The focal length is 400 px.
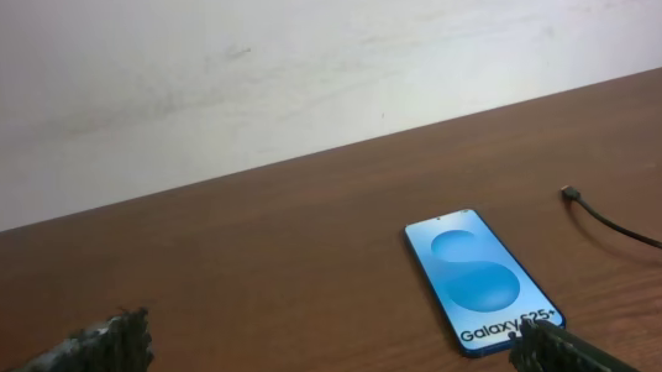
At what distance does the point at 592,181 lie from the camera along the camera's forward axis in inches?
16.12

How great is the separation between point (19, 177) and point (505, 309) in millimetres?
677

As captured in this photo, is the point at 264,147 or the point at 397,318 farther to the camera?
the point at 264,147

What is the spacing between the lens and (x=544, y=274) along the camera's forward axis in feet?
1.03

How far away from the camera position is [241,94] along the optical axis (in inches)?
22.93

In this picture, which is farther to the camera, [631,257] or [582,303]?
[631,257]

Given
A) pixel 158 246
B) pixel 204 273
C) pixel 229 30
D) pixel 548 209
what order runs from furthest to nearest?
1. pixel 229 30
2. pixel 158 246
3. pixel 204 273
4. pixel 548 209

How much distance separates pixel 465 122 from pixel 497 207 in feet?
0.77

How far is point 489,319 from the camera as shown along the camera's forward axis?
11.17 inches

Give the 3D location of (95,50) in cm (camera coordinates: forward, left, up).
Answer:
(53.5, 30.9, 17.9)

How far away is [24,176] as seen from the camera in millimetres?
600

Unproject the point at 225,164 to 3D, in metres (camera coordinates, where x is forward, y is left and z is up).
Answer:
(0.628, 0.163, 0.032)

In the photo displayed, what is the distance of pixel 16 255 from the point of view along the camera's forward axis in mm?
552

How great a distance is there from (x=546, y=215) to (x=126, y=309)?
0.42 metres

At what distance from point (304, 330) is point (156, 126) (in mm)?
408

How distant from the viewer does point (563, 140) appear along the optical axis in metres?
0.50

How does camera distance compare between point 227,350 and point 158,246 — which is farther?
point 158,246

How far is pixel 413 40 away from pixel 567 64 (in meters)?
0.25

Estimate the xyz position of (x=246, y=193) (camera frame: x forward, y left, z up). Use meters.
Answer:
(0.560, 0.117, -0.011)

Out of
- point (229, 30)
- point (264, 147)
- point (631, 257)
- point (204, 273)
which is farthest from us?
point (264, 147)

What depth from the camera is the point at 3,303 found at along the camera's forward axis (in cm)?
45.6

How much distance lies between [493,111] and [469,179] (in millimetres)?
211

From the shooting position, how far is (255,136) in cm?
61.3
